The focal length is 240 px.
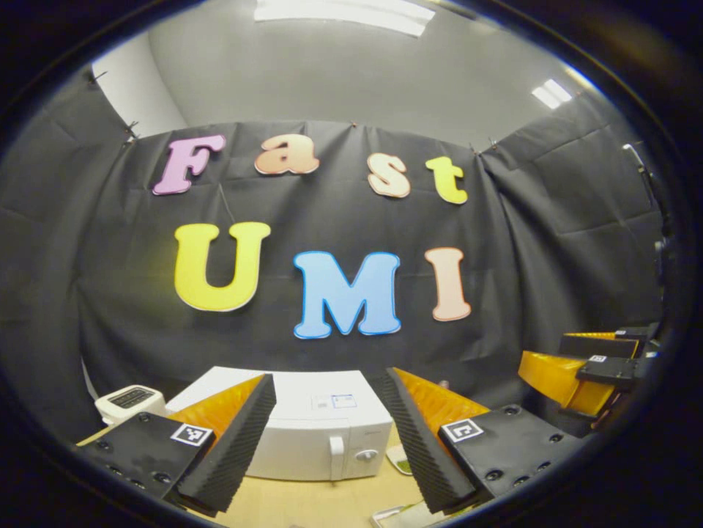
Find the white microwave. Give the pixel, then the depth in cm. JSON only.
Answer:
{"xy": [315, 432], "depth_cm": 30.6}

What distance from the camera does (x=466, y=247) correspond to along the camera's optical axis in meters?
0.911

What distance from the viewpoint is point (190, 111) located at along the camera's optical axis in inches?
62.19

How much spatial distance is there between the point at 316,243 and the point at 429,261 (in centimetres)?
42.4

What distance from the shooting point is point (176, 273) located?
60.7 cm

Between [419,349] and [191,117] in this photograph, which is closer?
[419,349]

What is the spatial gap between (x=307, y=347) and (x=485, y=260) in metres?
0.820

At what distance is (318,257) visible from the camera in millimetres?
758

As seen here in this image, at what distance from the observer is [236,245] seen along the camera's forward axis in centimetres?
70.0

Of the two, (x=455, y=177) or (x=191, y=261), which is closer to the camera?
(x=191, y=261)

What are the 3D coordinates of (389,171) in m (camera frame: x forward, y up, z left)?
(0.915, 0.439, -0.168)

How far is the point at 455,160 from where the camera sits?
1056 mm

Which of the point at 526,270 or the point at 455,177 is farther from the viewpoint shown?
the point at 455,177

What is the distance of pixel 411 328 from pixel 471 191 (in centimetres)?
82.0

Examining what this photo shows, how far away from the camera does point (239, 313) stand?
0.645 meters

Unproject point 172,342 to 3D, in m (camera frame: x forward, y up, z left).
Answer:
(0.541, -0.286, 0.558)

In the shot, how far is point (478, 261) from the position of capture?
2.972ft

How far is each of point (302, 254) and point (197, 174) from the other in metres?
0.586
